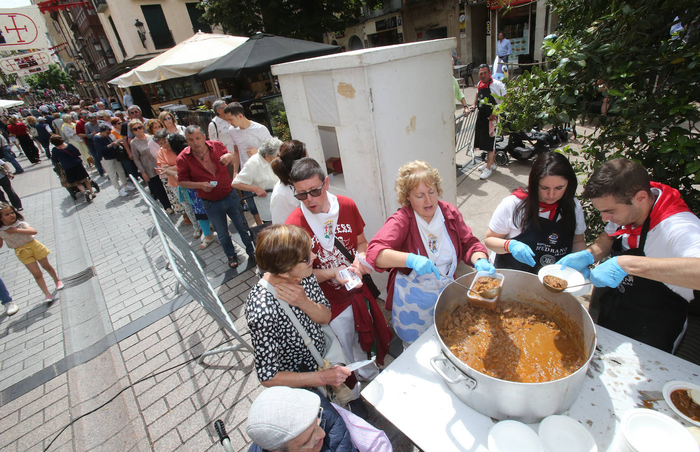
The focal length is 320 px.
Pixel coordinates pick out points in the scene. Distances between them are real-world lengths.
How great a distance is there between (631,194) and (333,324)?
2029mm

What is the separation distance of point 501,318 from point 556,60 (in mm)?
1781

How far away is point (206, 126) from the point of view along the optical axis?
7.95 meters

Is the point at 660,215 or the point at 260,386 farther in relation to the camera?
the point at 260,386

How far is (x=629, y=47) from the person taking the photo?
75.5 inches

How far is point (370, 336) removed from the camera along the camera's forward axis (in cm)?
254

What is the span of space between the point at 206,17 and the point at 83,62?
32.1 metres

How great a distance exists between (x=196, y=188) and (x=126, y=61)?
23612 mm

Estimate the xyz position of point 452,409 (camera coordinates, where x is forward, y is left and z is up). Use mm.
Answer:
(1521, -485, -872)

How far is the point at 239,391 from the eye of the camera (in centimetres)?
298

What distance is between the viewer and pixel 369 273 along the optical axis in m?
2.40

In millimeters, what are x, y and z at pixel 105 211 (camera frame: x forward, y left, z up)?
(8211, 6269, 366)

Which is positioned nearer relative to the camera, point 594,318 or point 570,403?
point 570,403

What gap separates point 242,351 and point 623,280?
3.25 metres

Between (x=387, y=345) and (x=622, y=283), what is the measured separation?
169 cm

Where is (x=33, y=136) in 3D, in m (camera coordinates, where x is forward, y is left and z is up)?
(16.03, 15.84, 4.47)

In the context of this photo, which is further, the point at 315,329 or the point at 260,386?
the point at 260,386

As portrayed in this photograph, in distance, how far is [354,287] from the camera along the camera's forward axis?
7.02 feet

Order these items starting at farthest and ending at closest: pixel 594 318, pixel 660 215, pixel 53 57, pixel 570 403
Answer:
1. pixel 53 57
2. pixel 594 318
3. pixel 660 215
4. pixel 570 403

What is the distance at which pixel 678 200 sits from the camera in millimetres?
1772

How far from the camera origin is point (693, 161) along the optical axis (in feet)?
5.90

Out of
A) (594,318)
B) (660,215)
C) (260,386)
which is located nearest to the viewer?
(660,215)

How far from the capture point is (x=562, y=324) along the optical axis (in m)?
1.83
